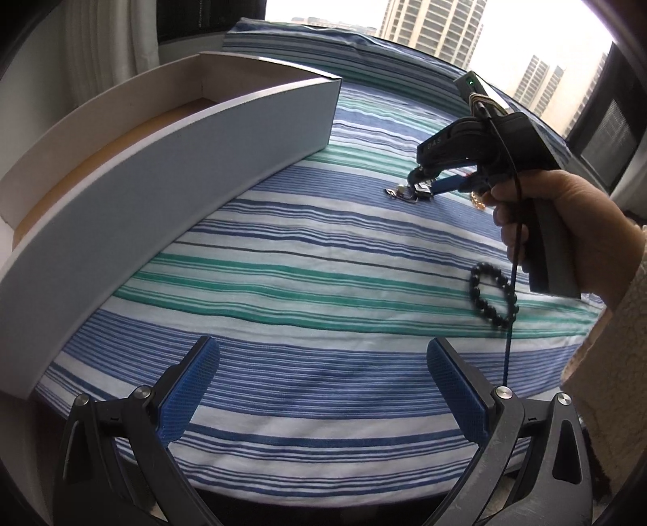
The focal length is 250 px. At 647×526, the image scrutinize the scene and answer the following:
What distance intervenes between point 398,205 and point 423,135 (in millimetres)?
243

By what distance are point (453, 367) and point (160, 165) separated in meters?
0.217

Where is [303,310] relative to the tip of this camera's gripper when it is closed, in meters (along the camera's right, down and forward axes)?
(-0.013, -0.003, 0.058)

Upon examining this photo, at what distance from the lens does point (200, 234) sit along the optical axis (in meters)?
0.209

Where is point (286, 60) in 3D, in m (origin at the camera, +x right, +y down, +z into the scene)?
(-0.087, -0.533, 0.470)

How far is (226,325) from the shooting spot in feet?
0.565

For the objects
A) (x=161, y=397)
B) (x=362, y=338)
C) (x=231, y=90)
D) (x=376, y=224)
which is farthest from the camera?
(x=231, y=90)

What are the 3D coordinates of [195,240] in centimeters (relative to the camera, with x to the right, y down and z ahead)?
(-11.4, -2.5, 20.5)

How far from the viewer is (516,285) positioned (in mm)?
239

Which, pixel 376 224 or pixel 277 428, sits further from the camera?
pixel 376 224

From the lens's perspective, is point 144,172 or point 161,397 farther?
point 144,172

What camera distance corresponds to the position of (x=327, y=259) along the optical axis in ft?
0.710

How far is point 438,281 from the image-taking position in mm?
223

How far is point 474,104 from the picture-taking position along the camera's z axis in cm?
15.4

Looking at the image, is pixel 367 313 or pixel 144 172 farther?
pixel 367 313

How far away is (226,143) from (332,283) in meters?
0.152

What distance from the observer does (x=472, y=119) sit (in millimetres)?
155

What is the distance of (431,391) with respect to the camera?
0.168 meters

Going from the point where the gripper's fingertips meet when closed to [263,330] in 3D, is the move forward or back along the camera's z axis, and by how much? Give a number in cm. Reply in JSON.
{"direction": "forward", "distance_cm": 4.5}

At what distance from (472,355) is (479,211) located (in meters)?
0.216

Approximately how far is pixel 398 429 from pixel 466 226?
0.811ft

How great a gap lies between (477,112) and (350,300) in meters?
0.200

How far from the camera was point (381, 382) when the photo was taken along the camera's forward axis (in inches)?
6.55

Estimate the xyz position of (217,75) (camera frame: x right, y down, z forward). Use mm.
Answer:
(-181, -340, 314)

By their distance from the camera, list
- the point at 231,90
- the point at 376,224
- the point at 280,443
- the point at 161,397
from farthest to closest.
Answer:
the point at 231,90
the point at 376,224
the point at 280,443
the point at 161,397

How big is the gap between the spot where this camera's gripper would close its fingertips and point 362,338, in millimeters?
65

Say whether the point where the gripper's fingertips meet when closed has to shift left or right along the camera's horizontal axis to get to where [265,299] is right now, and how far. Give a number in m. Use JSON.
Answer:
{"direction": "left", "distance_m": 0.042}
